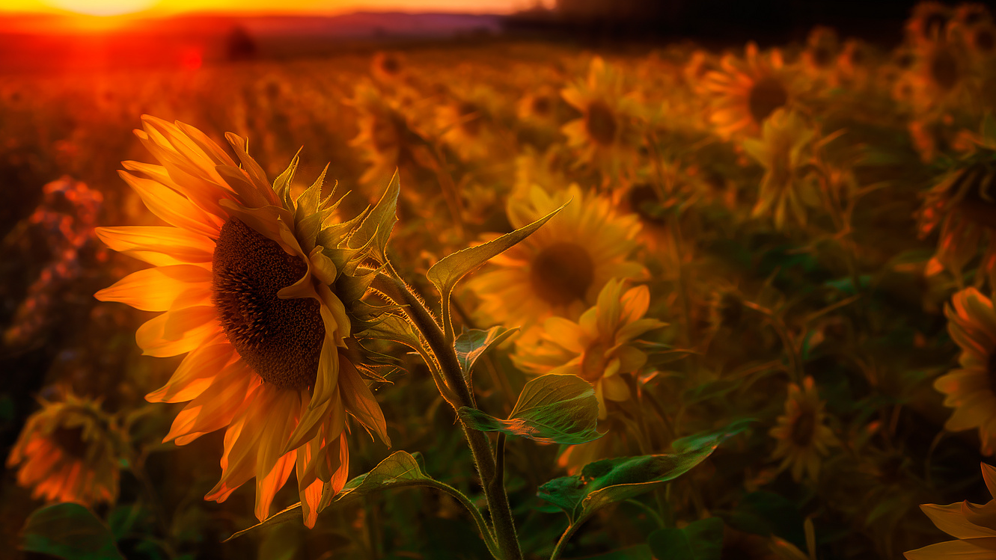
> How long is the sunflower at (246, 313) in actual size in centimeters?
approximately 20.1 centimetres
> How long is the sunflower center disc at (262, 307) in actual size in centimeters?
approximately 8.7 centimetres
> How much is the distance from the sunflower center disc at (262, 307) to the sunflower at (246, 313) in centimeters?
approximately 1.0 centimetres
